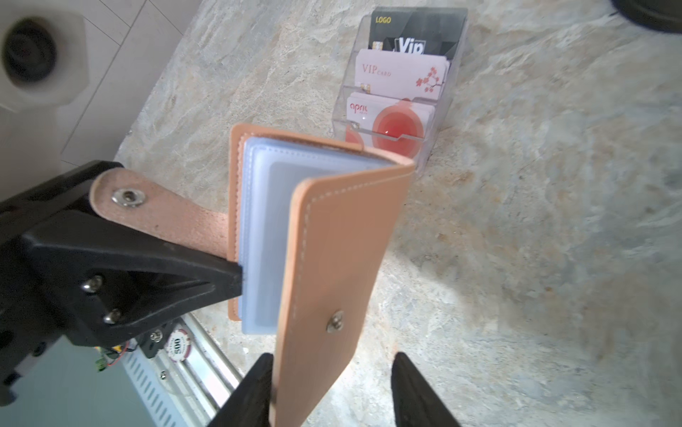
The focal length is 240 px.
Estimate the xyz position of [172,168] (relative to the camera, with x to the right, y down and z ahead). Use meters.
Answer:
(-0.274, -0.095, 0.416)

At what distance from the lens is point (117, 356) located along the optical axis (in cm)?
35.5

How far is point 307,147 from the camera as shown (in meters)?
0.10

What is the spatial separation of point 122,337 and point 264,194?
110 mm

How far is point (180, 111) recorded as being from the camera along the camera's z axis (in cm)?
43.6

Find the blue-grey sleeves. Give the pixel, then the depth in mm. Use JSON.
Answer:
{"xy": [265, 228], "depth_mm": 105}

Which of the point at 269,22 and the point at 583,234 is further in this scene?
the point at 269,22

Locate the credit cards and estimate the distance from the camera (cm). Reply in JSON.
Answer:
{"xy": [398, 77], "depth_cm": 23.6}

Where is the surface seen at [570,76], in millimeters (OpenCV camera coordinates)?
(234, -136, 233)

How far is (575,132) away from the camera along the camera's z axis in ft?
0.73

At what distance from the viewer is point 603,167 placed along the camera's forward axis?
21.2cm

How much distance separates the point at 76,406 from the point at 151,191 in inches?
20.36

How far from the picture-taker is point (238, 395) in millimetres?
71

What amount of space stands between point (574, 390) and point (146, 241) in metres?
0.32

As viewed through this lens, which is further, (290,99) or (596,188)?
(290,99)

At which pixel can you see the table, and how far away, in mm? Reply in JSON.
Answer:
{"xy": [535, 258], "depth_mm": 218}

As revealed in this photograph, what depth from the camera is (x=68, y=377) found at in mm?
405

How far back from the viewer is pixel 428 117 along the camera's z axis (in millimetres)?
225

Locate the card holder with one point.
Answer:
(333, 241)

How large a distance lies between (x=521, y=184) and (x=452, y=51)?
5.26 inches

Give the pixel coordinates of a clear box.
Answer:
[388,139]
